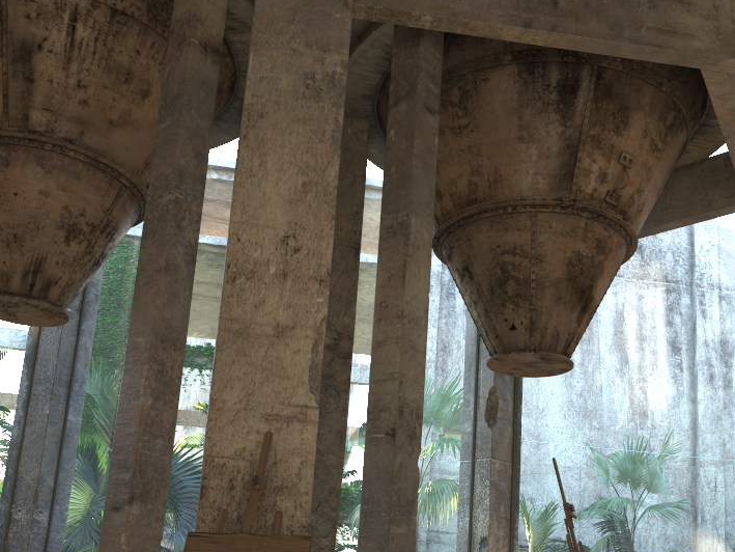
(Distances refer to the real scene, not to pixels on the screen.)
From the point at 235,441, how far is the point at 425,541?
41553mm

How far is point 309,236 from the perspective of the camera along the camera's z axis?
557 centimetres

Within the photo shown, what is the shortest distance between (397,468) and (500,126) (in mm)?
3390

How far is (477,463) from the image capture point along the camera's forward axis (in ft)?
35.8

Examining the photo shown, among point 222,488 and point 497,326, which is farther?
point 497,326

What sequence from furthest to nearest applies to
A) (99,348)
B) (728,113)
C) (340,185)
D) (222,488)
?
(99,348) → (340,185) → (728,113) → (222,488)

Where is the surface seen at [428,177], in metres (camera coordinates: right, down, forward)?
(0.50, -0.78, 7.59)

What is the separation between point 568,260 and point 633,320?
46090 millimetres

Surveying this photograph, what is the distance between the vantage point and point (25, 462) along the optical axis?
10236 millimetres

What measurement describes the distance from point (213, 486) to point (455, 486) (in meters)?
39.8

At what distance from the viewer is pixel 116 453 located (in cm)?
648

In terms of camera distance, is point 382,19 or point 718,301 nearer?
point 382,19

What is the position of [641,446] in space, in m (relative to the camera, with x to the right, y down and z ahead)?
(14.84, 9.21, 48.62)

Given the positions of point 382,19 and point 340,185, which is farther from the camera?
point 340,185

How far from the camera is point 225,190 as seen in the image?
47356 millimetres

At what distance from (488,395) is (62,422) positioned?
16.7 feet

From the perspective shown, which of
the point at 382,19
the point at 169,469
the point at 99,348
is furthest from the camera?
the point at 99,348

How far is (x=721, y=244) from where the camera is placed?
55.5 m

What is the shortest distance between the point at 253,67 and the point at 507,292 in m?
3.52

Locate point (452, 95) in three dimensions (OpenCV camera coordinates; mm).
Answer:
(769, -1607, 8559)

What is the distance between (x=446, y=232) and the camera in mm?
8897

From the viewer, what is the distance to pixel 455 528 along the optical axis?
45.5 meters

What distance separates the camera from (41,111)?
784 centimetres
